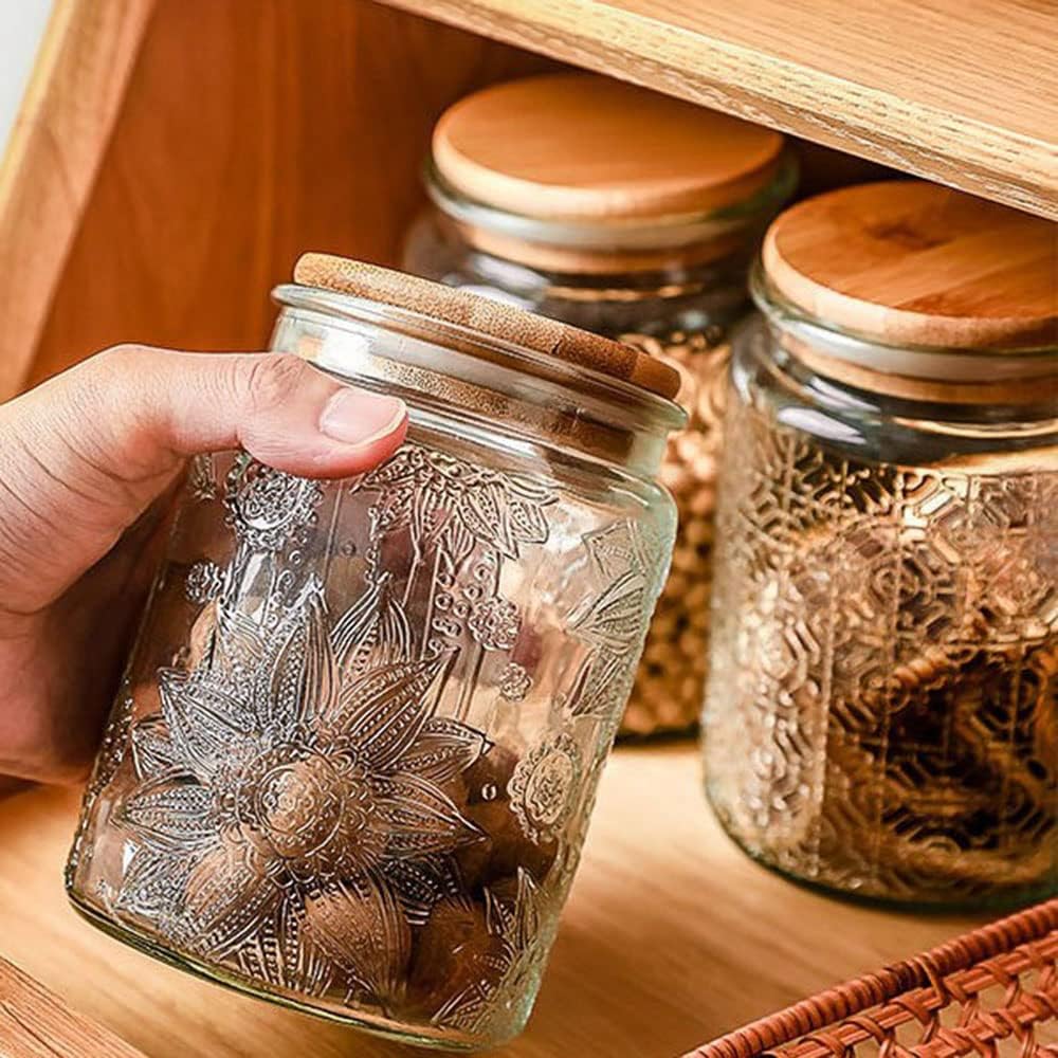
Looking at the glass storage jar at pixel column 390, row 673, how wide is it?
=> 101 millimeters
Tell me the distance from the camera to the glass storage jar at pixel column 390, row 673.
=> 703 millimeters
Ignoring perspective, which is bigger, the glass storage jar at pixel column 390, row 673 or the wooden jar lid at pixel column 488, row 321?
=> the glass storage jar
How far off is the wooden jar lid at pixel column 488, row 321 from whoever took this picture?
=> 696 millimeters
